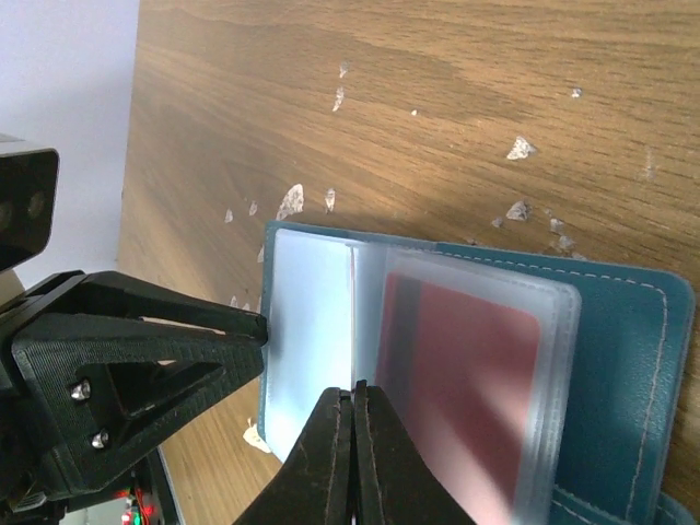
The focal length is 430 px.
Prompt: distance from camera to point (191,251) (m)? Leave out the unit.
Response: 0.309

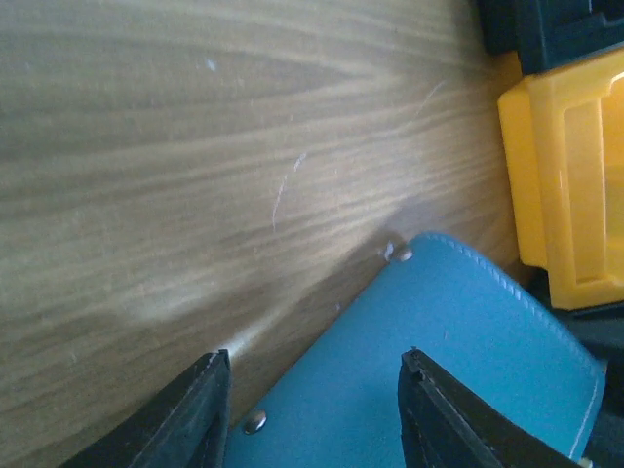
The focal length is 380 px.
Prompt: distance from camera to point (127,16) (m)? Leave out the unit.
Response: 0.078

